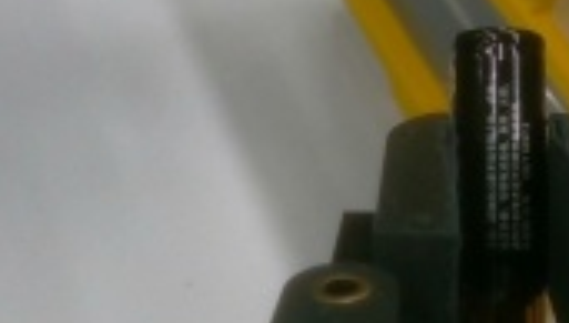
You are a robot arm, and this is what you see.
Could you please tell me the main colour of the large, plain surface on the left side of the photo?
It is a pale greyish white.
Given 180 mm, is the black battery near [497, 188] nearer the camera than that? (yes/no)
yes
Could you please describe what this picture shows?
A black cylinder with pale printing, which looks like a battery, stands between dark gripper parts in front of a pale, blurry surface, with something yellow and grey at the top right.
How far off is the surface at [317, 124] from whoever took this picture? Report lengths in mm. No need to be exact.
380 mm
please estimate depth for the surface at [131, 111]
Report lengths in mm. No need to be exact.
379 mm
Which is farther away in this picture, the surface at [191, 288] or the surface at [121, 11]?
the surface at [121, 11]
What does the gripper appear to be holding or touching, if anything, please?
A black cylinder, probably a battery.
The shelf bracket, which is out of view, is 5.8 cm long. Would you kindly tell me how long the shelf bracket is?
The shelf bracket is 5.8 cm long.
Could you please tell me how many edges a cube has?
A cube has 12 edges.
